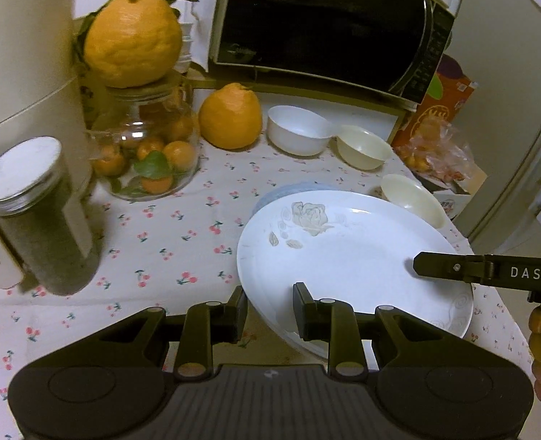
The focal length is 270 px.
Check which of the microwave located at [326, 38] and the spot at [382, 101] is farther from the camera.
The spot at [382, 101] sits farther back.

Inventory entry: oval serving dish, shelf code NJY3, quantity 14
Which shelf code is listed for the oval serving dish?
NJY3

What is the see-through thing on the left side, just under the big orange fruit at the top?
It's a glass jar with small orange fruits inside.

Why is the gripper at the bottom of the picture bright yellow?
The gripper at the bottom isn't yellow; it's black.

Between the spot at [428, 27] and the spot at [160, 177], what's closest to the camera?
That's the spot at [160, 177].

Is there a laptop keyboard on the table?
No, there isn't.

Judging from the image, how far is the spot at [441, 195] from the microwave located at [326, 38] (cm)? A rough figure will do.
53 cm

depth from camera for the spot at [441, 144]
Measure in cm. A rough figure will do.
I'd say 62 cm.

